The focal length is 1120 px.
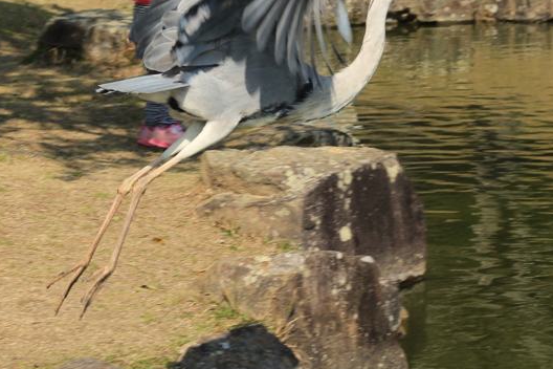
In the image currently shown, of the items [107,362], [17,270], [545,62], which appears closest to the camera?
[107,362]

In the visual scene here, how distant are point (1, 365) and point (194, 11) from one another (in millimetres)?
1786

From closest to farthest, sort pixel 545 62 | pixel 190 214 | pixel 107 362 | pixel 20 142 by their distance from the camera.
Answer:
pixel 107 362 → pixel 190 214 → pixel 20 142 → pixel 545 62

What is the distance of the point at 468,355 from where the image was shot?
21.0ft

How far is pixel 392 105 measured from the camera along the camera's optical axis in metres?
11.6

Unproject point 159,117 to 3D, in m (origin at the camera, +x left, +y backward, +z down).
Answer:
(0.93, -8.96, -0.53)

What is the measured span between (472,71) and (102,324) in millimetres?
8500

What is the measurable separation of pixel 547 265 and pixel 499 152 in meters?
2.52

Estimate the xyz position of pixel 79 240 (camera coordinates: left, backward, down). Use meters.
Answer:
(1.19, -6.78, 0.34)

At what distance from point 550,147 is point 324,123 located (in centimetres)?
221

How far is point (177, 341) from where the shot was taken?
17.7 ft

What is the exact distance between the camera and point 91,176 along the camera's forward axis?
825cm

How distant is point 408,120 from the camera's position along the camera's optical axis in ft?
36.0

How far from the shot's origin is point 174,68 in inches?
204

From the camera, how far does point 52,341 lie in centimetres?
528

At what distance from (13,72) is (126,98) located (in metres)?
1.51

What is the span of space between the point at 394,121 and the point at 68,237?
4818mm

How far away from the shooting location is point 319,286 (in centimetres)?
580

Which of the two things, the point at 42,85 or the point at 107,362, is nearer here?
the point at 107,362

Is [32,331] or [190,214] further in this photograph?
[190,214]

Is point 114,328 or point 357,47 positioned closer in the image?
point 114,328

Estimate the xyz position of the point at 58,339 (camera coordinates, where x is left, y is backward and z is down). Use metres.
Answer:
(1.03, -5.31, 0.73)

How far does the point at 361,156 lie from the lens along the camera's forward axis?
7.21m
